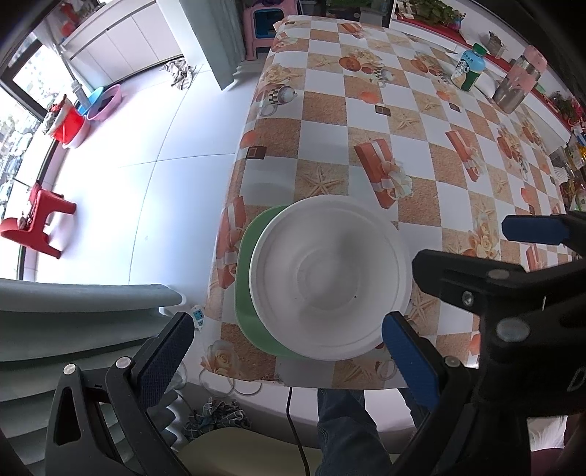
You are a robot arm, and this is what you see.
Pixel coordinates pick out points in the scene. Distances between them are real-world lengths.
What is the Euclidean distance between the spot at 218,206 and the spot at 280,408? My estimate is 33.1 inches.
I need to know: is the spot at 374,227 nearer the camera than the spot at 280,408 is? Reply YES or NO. YES
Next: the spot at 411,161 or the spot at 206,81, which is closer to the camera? The spot at 411,161 is nearer.
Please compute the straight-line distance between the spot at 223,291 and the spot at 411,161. The distance is about 11.5 inches.
